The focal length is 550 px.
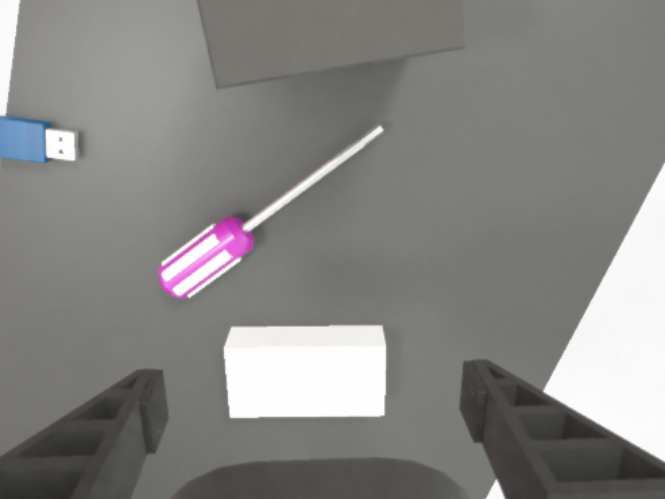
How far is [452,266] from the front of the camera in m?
0.261

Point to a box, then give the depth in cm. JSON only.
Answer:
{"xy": [305, 371], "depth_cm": 25.5}

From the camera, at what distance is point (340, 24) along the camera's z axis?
13.7cm

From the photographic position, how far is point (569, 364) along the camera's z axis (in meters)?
0.281

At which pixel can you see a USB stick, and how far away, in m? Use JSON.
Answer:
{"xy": [29, 140], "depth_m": 0.232}

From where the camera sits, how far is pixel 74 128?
9.40 inches

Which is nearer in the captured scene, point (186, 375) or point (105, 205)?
point (105, 205)

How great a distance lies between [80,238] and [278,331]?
0.336ft

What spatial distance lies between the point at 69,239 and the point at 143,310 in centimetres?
4.8

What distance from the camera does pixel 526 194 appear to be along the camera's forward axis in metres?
0.250

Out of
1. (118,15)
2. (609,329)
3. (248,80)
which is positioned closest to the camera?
(248,80)

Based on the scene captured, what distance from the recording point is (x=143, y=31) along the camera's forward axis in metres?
0.226

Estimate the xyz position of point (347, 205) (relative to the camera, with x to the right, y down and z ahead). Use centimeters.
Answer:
(0.7, -2.0, 25.1)

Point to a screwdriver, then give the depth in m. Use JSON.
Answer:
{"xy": [236, 235], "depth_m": 0.237}

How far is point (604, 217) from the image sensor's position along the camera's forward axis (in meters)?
0.254

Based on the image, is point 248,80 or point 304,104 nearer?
point 248,80

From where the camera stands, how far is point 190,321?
27.1cm

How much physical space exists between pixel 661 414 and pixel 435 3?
10.30 inches

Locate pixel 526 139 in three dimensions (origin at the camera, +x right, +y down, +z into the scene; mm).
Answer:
(85, -48, 241)

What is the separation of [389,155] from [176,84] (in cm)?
9.6
